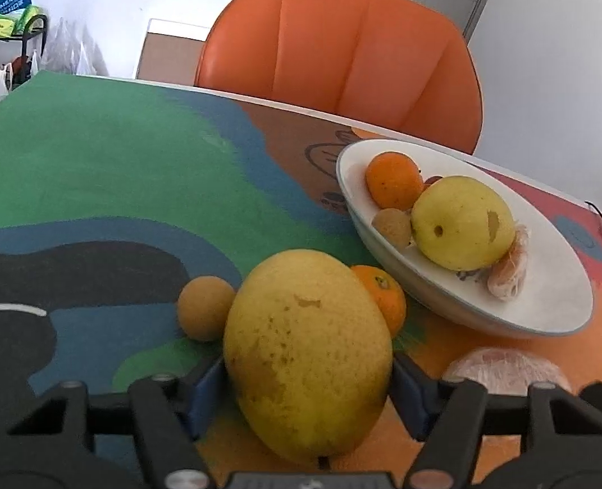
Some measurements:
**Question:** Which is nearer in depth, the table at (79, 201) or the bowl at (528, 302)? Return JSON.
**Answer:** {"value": "table"}

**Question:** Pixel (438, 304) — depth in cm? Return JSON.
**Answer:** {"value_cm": 20.1}

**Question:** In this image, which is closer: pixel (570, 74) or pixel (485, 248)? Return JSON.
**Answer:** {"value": "pixel (485, 248)"}

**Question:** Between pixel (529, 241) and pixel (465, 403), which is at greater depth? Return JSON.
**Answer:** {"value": "pixel (529, 241)"}

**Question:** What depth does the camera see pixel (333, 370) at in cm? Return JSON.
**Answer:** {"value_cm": 11.5}

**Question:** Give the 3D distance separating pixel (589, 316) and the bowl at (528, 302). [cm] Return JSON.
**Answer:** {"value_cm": 5.0}

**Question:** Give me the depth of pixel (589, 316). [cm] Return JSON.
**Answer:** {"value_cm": 21.3}

